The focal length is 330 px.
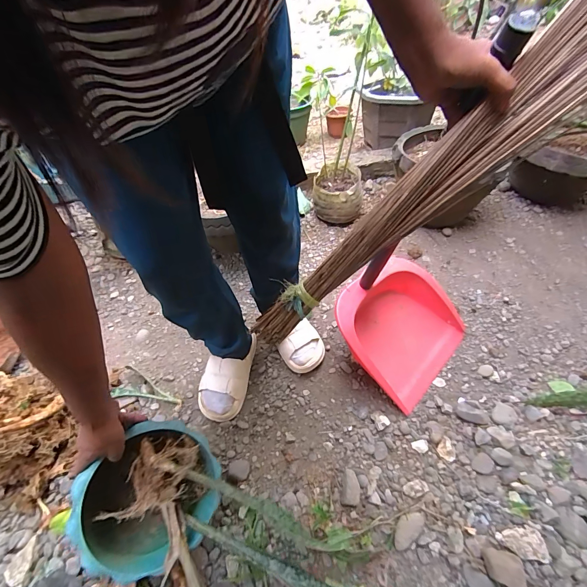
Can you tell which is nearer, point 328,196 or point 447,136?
point 447,136

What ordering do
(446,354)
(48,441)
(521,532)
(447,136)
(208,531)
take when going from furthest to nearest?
(446,354) > (48,441) > (521,532) > (208,531) > (447,136)

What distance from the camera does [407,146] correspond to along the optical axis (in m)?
1.082

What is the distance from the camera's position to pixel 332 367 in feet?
2.643

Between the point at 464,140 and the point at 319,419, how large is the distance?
58.7cm

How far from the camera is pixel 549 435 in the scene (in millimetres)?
667

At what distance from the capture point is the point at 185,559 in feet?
1.561

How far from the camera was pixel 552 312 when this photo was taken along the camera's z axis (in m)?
0.863

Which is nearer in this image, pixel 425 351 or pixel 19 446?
pixel 19 446

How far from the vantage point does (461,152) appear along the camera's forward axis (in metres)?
0.378

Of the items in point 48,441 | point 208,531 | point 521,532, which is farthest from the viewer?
point 48,441

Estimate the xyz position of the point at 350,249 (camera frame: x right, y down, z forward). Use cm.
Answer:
(7.5, -5.8, 44.2)

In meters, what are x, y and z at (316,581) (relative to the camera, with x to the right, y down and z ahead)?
(0.036, 0.452, 0.522)

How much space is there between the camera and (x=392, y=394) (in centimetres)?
70.5

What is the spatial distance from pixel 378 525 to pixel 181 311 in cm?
51.6

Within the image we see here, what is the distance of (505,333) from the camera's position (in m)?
0.828

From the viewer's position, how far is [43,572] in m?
0.572

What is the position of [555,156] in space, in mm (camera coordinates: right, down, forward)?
(772, -404, 981)

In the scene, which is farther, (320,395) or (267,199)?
(320,395)

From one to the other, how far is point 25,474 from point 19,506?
5.7 cm

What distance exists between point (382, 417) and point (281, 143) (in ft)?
1.876

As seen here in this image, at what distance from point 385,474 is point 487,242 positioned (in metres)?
0.773

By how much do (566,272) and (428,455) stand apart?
69.8 cm
